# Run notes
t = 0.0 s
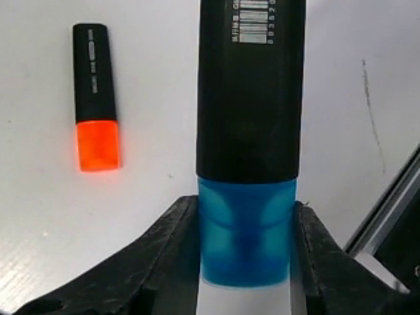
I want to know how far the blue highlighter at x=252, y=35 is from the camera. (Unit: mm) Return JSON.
{"estimate_mm": 126}
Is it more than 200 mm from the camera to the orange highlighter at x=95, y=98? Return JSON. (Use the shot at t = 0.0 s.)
{"estimate": true}
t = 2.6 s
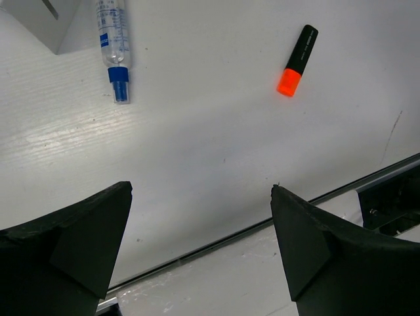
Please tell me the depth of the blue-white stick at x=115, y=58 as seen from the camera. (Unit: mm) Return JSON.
{"estimate_mm": 293}
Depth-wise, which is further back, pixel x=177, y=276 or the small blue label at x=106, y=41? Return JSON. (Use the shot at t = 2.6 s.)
{"estimate": "pixel x=177, y=276"}
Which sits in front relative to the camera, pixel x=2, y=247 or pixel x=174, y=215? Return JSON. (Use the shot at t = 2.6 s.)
{"estimate": "pixel x=2, y=247"}
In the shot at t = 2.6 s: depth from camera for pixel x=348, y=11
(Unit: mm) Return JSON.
{"estimate_mm": 393}
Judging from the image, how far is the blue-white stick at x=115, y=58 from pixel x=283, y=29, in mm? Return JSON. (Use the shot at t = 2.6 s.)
{"estimate_mm": 240}
